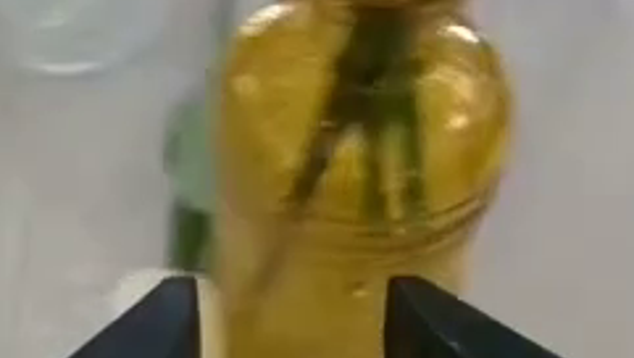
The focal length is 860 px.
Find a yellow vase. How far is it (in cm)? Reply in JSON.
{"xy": [366, 85], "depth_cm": 16.3}
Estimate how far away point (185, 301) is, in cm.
9.8
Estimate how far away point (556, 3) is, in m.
0.34
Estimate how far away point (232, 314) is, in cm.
21.9
